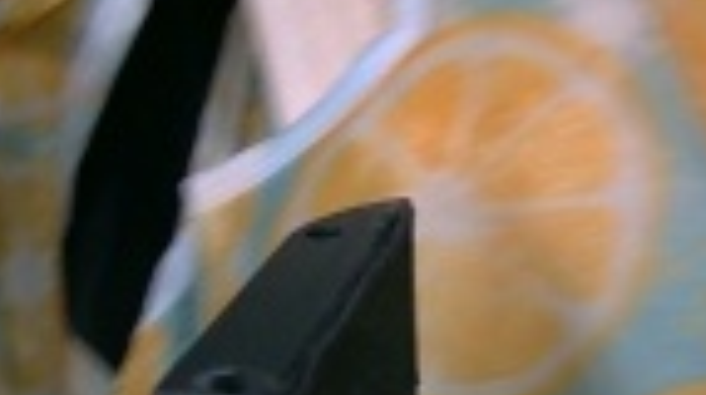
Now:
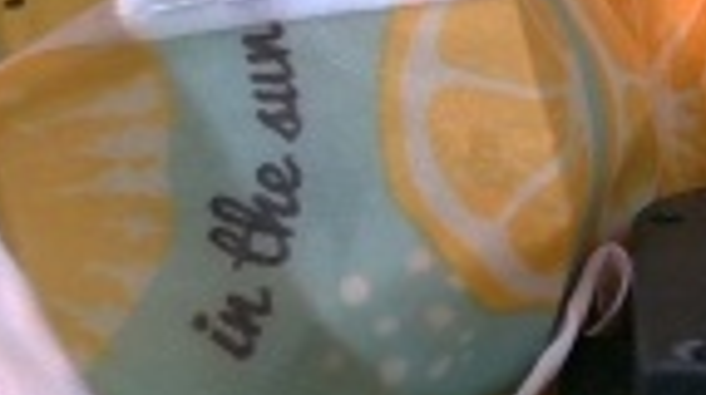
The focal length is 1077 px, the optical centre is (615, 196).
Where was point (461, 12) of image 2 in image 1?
out of view
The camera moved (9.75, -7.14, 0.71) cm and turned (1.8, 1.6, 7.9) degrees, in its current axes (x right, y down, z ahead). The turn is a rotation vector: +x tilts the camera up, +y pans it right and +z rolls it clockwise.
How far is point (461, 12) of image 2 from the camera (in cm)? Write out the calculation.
Same point in image 1: out of view, so can't triangulate
Depth: about 10.3 cm
